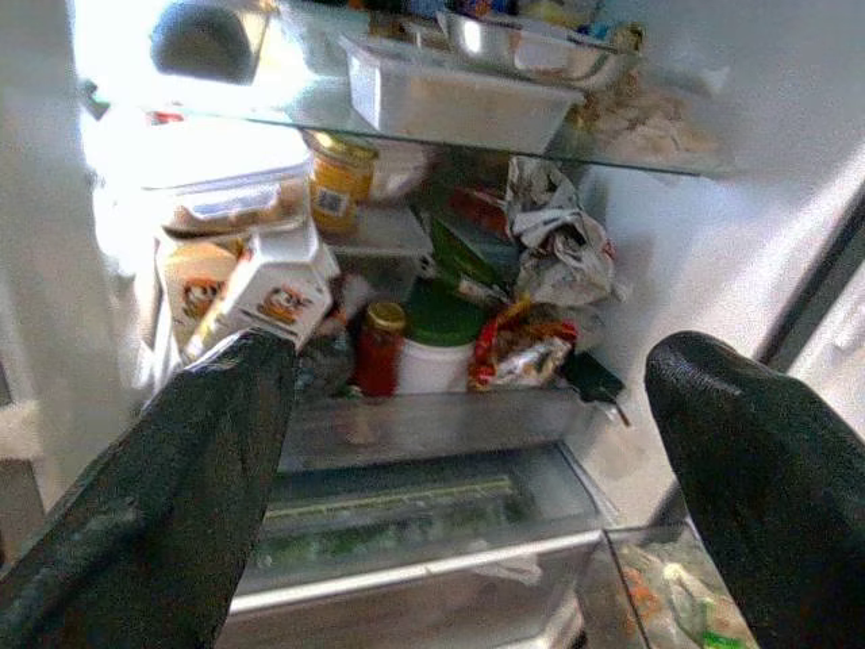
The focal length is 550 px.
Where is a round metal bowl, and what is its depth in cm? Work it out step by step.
Position in the image: (500, 46)
Edges: (447, 37), (625, 71)
Apparent size = √((625 - 447)² + (71 - 37)²) = 181 px
True size ≈ 13.1 cm
Depth = focal length × true size / apparent size = 550 × 13.1 / 181 = 39.8 cm
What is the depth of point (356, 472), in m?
0.57
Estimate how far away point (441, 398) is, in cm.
55.1
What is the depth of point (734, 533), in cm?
7.6
